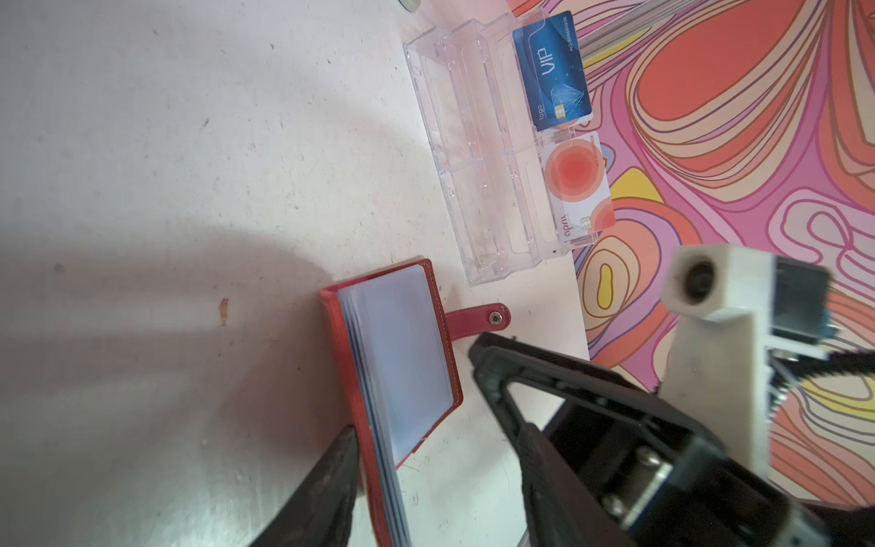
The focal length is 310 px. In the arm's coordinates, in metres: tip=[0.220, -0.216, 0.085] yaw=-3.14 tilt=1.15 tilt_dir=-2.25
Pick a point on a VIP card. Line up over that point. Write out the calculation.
VIP card: at (552, 71)
Going straight down, the gripper lands at: (302, 427)
Gap right in the picture ≈ 0.145 m
Gap up in the picture ≈ 0.267 m
Picture right, in the arm's axes = (cos(yaw), sin(yaw)) = (cos(-3.14), sin(-3.14)) = (-1.000, -0.002)
Picture up, in the arm's axes = (-sin(yaw), cos(yaw)) = (0.002, -1.000)
Move = gap right × picture right + gap up × picture up = 0.145 × (-1.000, -0.002) + 0.267 × (0.002, -1.000) = (-0.144, -0.267) m
Target = tip + move = (0.220, -0.216) + (-0.144, -0.267) = (0.076, -0.483) m
Length of the move = √((-0.144)² + (-0.267)²) = 0.303 m
Lined up before the move (within 0.02 m)? 0.303 ≥ 0.02, so no
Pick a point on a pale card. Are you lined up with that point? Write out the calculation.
Pale card: at (575, 185)
Going straight down, the gripper lands at: (302, 427)
Gap right in the picture ≈ 0.195 m
Gap up in the picture ≈ 0.182 m
Picture right, in the arm's axes = (cos(yaw), sin(yaw)) = (cos(-3.14), sin(-3.14)) = (-1.000, -0.002)
Picture up, in the arm's axes = (-sin(yaw), cos(yaw)) = (0.002, -1.000)
Move = gap right × picture right + gap up × picture up = 0.195 × (-1.000, -0.002) + 0.182 × (0.002, -1.000) = (-0.195, -0.182) m
Target = tip + move = (0.220, -0.216) + (-0.195, -0.182) = (0.025, -0.398) m
Length of the move = √((-0.195)² + (-0.182)²) = 0.267 m
Lined up (within 0.02 m)? 0.267 ≥ 0.02, so no
